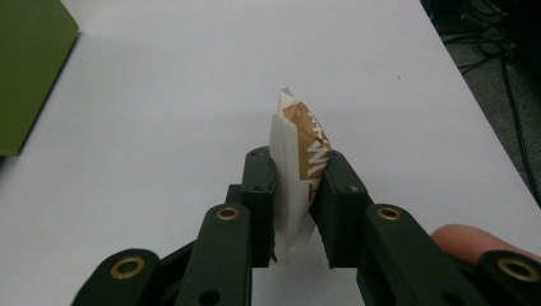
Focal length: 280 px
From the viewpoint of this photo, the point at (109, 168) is 157 mm away.
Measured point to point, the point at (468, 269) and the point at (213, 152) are 126 mm apart.
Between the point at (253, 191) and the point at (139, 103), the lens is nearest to the point at (253, 191).
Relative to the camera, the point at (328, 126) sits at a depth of 162 mm.
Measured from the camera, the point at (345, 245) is 77 mm away.
